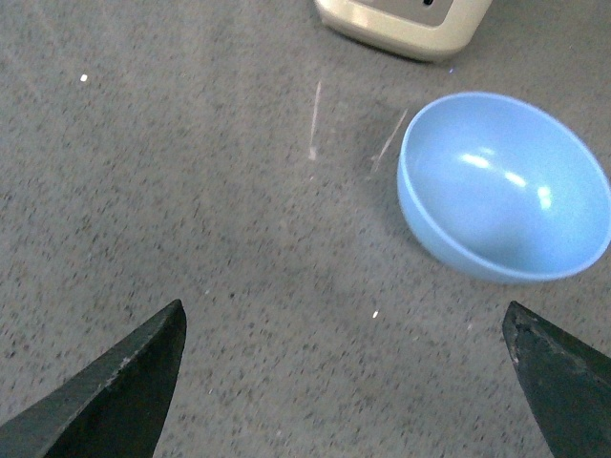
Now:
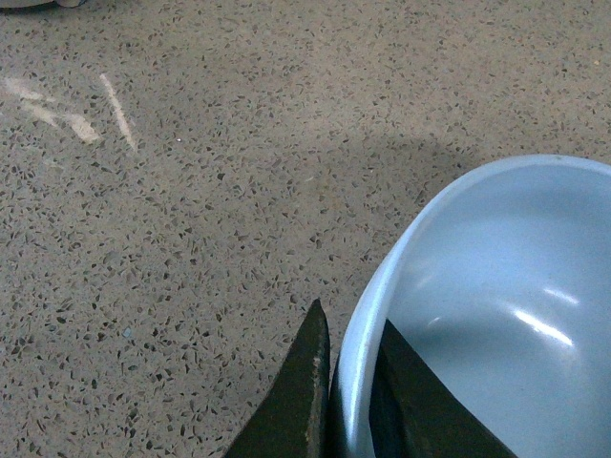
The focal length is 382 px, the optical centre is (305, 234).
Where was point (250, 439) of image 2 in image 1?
on the gripper
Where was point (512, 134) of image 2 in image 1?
out of view
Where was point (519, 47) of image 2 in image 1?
out of view
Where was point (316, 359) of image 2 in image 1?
on the gripper
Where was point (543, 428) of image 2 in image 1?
out of view
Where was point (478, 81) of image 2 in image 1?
out of view
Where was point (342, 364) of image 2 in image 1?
moved
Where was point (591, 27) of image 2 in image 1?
out of view
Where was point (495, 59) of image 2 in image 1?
out of view
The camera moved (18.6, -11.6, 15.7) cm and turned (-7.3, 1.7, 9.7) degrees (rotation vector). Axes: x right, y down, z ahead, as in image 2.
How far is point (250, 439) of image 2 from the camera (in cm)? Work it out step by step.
Same point in image 1: it moves with the camera, so can't triangulate
Estimated depth ≈ 5.8 cm
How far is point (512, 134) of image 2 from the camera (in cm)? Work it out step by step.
Same point in image 1: out of view, so can't triangulate
Estimated depth ≈ 16.9 cm
